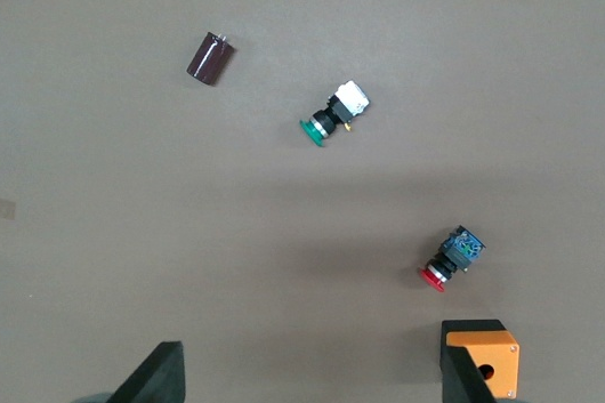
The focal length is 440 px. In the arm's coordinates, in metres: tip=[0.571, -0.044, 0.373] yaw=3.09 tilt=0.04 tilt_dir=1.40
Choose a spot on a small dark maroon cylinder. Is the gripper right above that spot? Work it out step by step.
Small dark maroon cylinder: pixel (210, 59)
Where the gripper would land: (335, 195)
Offset right in the picture ≈ -0.134 m
Offset up in the picture ≈ 0.157 m
Picture right, in the arm's axes = (cos(yaw), sin(yaw)) = (cos(3.09), sin(3.09)) = (-0.999, 0.052)
Picture up, in the arm's axes = (-sin(yaw), cos(yaw)) = (-0.052, -0.999)
Move = offset right × picture right + offset up × picture up = -0.134 × (-0.999, 0.052) + 0.157 × (-0.052, -0.999) = (0.126, -0.164) m
New position = tip + move = (0.571, -0.044) + (0.126, -0.164) = (0.697, -0.208) m
Distance to move = √(0.126² + (-0.164)²) = 0.207 m
Lined up (within 0.02 m)? 0.207 ≥ 0.02, so no
